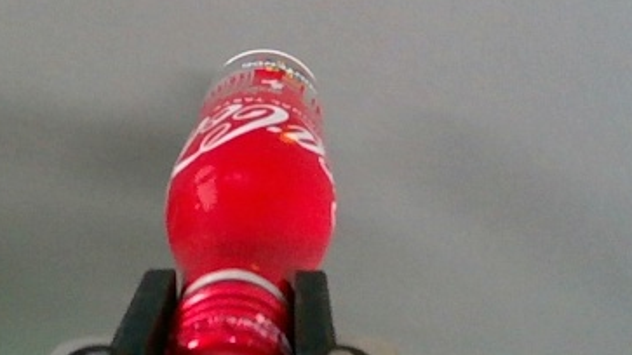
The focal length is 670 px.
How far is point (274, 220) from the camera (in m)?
0.16
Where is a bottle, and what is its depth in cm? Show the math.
Position in the image: (249, 195)
Edges: (170, 245), (325, 248)
Apparent size = √((325 − 170)² + (248 − 245)²) = 155 px
Real size ≈ 3.8 cm
Distance from the camera = focal length × real size ÷ apparent size = 670 × 3.8 ÷ 155 = 16.4 cm
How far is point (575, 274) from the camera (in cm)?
42.9
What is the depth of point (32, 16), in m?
0.43
